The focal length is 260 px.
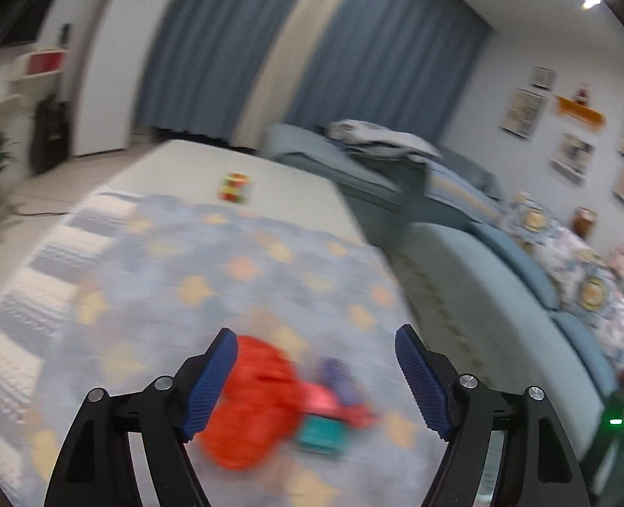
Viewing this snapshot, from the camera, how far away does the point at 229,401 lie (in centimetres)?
19.3

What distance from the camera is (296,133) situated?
1.522 meters

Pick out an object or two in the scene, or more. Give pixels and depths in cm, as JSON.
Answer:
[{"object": "small teal packet", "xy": [322, 438], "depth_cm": 20.4}, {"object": "puzzle cube", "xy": [235, 188], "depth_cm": 57.9}, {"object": "crumpled red wrapper", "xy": [250, 406], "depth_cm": 19.5}, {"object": "patterned cloth", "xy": [234, 281], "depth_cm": 37.3}]

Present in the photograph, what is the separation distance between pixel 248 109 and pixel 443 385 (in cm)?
216.6

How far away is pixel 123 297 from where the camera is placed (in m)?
0.264

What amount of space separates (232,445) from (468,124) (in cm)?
269.0

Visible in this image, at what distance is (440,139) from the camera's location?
221.3 cm

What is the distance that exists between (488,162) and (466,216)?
97.0 cm

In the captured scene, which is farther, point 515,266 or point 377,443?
point 515,266

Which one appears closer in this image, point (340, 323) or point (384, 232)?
point (340, 323)

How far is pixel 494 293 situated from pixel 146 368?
98.2 centimetres

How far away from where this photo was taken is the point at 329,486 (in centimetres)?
17.6

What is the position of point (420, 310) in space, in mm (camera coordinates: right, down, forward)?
(483, 250, 1058)

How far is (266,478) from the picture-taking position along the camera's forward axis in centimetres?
16.8

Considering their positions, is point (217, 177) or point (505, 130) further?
point (505, 130)

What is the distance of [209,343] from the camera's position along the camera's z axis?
0.273m

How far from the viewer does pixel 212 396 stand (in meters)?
0.082

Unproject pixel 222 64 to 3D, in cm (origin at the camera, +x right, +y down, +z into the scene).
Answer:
(-69.7, -146.7, 151.4)
